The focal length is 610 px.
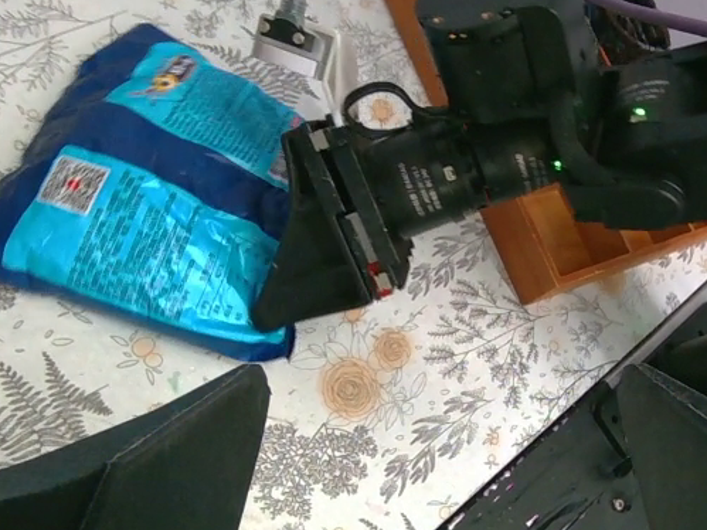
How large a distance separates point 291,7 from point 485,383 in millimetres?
277

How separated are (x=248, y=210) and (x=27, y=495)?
31.8 centimetres

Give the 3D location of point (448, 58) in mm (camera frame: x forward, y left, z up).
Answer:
(266, -42, 89)

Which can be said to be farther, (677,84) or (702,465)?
(677,84)

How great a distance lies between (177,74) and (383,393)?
0.795 ft

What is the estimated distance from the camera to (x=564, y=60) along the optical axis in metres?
0.248

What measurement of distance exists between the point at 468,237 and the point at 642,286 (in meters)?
0.181

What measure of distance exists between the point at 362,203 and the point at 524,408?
0.735ft

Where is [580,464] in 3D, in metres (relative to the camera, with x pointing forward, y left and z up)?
(0.433, -0.171, -0.151)

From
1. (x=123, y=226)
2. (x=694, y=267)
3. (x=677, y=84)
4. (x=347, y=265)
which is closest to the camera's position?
(x=677, y=84)

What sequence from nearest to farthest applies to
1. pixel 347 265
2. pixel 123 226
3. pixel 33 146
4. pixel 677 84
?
1. pixel 677 84
2. pixel 347 265
3. pixel 123 226
4. pixel 33 146

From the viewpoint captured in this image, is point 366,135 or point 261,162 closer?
point 366,135

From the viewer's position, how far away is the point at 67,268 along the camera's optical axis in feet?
1.156

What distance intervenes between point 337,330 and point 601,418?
21.8 centimetres

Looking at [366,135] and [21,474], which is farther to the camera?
[366,135]

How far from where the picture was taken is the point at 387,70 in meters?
0.518

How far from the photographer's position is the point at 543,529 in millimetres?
406

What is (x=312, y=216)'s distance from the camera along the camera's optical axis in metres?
0.338

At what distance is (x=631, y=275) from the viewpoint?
1.717 ft

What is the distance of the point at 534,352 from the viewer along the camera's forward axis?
0.461 m

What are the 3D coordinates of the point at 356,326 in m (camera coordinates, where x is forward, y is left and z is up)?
(0.425, -0.003, -0.043)

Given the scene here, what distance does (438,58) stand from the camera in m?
0.271

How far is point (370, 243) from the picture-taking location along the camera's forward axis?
32.1 centimetres
